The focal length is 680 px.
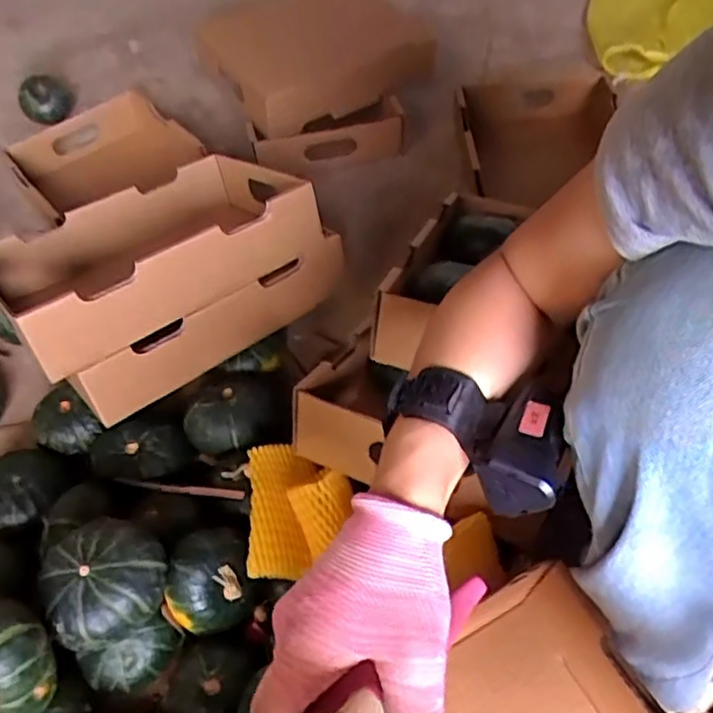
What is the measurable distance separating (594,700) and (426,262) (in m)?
0.38

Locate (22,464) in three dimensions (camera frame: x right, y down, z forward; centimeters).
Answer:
(-30.9, 10.0, 62.4)

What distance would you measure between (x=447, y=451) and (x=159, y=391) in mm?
375

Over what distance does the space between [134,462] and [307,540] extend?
194mm

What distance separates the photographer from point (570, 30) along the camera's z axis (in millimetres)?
1166

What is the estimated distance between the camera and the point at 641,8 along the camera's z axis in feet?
4.12

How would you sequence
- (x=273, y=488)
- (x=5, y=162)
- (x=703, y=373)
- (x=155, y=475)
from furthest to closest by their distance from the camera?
(x=5, y=162)
(x=155, y=475)
(x=273, y=488)
(x=703, y=373)

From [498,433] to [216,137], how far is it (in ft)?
2.67

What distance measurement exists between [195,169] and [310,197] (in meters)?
0.17

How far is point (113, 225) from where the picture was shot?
72.1cm

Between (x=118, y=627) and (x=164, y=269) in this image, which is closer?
(x=118, y=627)

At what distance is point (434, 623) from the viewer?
0.954 ft

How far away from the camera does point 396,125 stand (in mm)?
930

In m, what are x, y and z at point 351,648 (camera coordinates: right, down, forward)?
(-0.002, 0.126, 0.292)

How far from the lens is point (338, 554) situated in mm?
315

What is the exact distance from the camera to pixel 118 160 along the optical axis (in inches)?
39.21

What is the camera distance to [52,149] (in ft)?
2.93

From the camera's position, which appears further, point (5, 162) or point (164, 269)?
point (5, 162)

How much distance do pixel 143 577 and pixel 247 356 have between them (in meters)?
0.26

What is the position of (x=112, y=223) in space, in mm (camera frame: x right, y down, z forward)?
(-260, -142, 718)

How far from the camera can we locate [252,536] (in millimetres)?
536

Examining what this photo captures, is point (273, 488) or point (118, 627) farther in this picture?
point (273, 488)

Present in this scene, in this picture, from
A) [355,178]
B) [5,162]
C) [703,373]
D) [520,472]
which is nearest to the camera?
[703,373]
